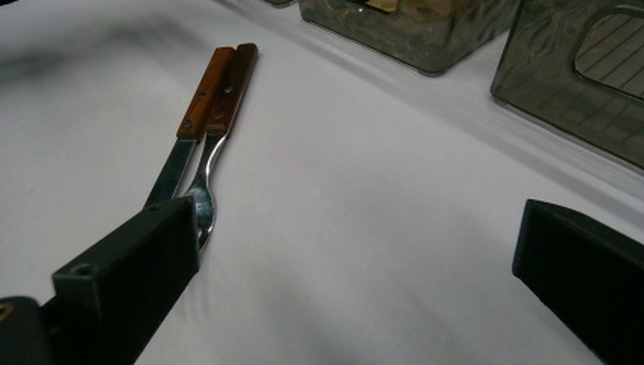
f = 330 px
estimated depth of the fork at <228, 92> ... 22.1 cm.
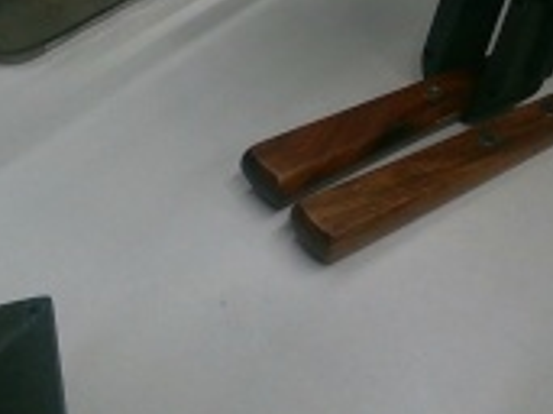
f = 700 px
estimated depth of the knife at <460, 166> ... 19.2 cm.
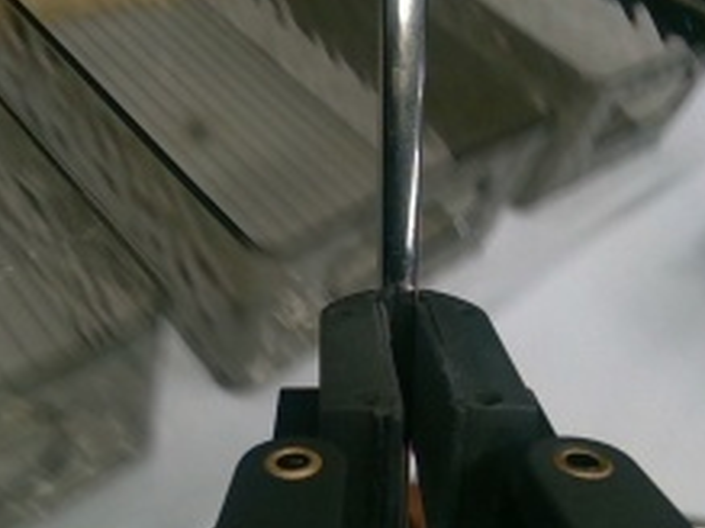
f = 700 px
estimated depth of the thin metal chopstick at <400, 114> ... 11.0 cm.
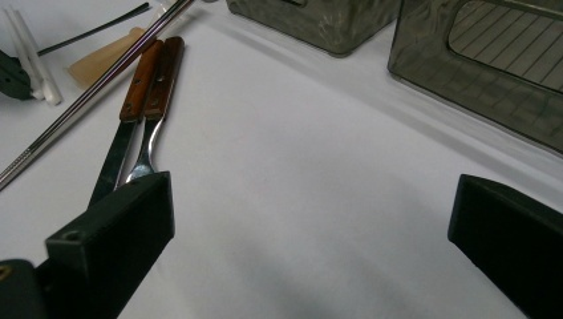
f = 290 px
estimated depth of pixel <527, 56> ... 19.5 cm.
